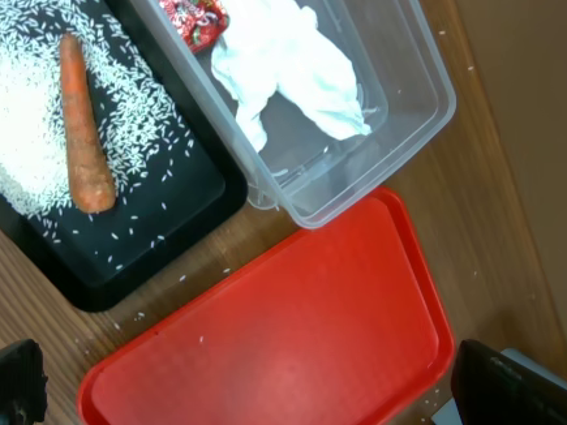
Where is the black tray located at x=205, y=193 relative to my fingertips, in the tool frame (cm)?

4.6 cm to the left, 9.4 cm down, 31.0 cm forward

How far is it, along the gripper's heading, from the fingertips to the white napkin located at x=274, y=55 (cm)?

32.7 cm

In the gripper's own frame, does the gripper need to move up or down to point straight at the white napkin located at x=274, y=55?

up

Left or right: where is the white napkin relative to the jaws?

right

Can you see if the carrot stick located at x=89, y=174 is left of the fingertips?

yes

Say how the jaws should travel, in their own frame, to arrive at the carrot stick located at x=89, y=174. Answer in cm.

13.2 cm to the left, 5.0 cm down, 24.9 cm forward

